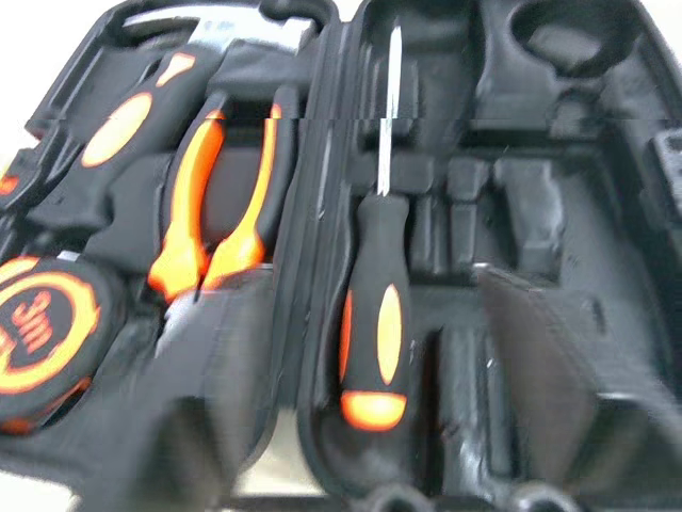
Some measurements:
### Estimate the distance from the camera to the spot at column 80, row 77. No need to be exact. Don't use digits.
Twenty-one centimetres

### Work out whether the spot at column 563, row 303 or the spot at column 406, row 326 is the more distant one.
The spot at column 406, row 326

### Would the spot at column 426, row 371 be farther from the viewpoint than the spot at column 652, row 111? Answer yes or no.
No

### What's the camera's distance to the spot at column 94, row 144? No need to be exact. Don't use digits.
Nineteen centimetres

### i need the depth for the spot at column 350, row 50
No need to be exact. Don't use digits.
Twenty centimetres

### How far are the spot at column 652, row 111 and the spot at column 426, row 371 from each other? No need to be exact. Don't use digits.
Fifteen centimetres

